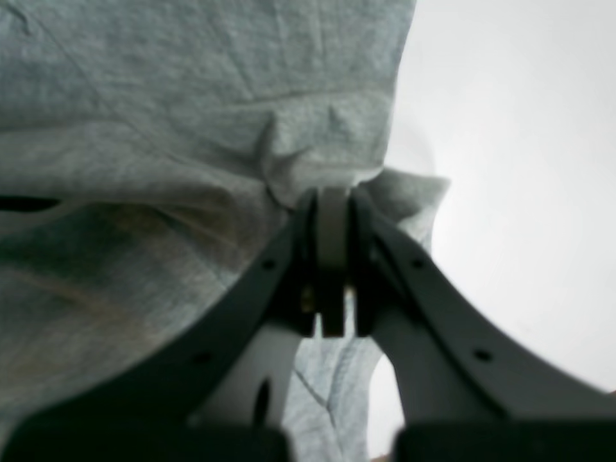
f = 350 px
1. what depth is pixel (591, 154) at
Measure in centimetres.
25.0
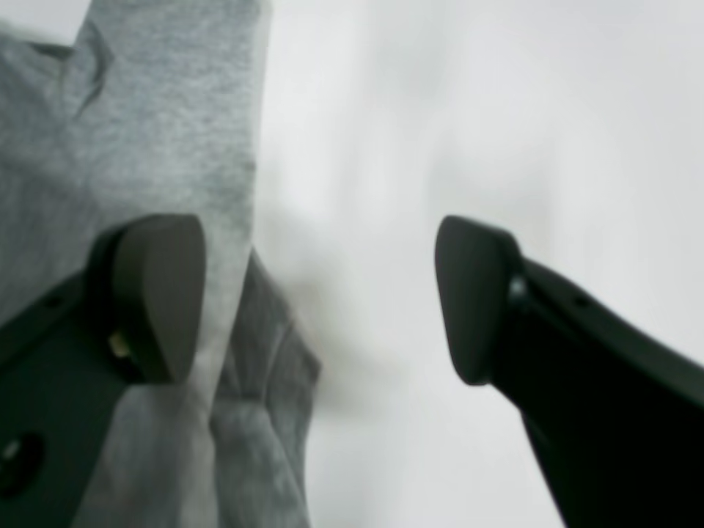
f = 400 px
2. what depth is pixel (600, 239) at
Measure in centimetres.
19.3
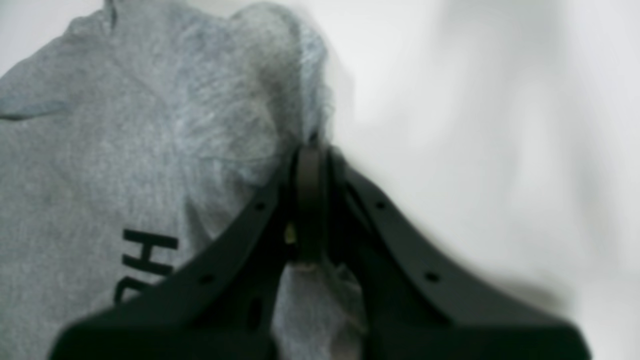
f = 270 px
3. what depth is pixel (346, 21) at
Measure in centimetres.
12.1
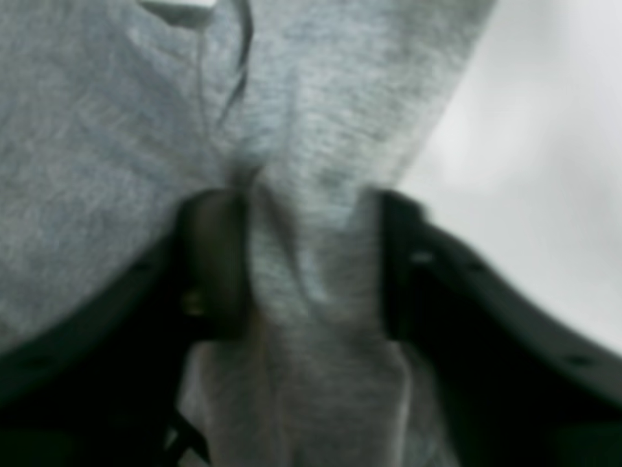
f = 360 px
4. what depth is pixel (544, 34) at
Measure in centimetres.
10.8
